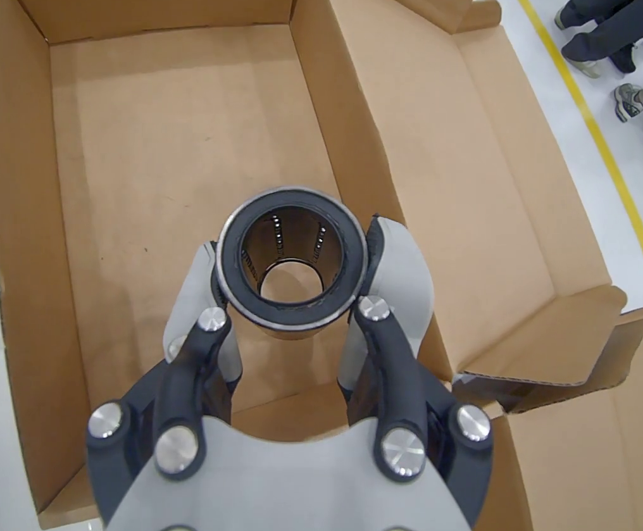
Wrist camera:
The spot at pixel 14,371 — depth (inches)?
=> 4.9 inches.
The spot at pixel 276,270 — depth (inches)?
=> 8.8 inches.
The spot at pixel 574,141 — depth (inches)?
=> 47.9 inches.
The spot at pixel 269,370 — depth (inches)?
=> 8.4 inches.
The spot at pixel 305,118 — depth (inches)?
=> 9.6 inches.
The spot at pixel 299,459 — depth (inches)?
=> 2.3 inches.
